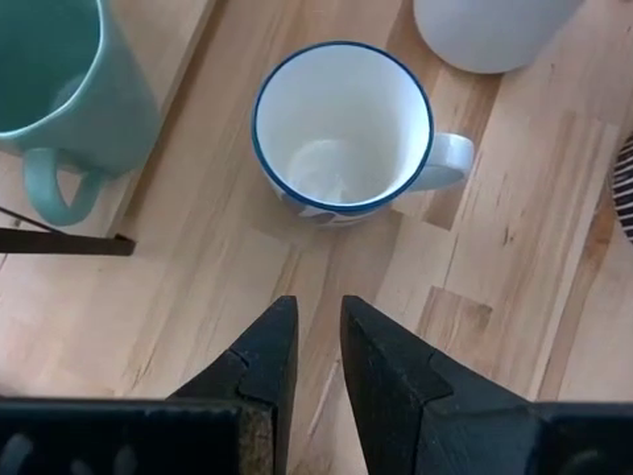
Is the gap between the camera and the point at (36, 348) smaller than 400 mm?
Yes.
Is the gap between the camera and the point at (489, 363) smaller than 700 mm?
Yes.
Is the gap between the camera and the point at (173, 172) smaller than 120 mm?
No.
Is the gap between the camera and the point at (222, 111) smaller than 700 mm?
Yes.
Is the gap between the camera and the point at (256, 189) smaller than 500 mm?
Yes.
